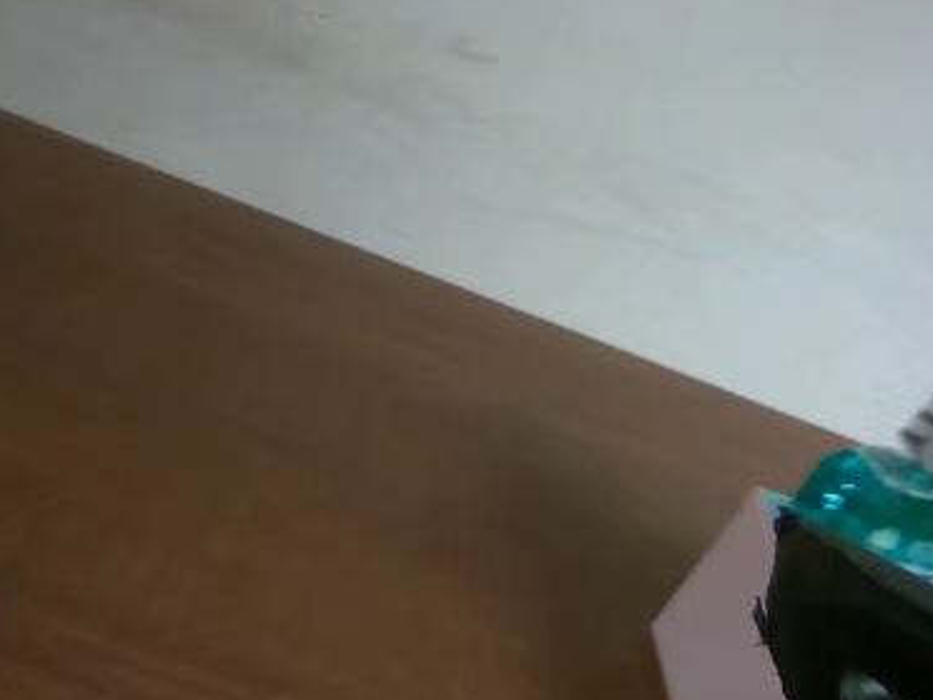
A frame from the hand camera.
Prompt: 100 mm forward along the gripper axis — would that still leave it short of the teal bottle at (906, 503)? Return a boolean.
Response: True

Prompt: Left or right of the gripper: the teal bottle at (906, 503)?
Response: Right

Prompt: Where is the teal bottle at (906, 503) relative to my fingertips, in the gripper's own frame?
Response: Right by 193 mm; down by 131 mm; forward by 159 mm

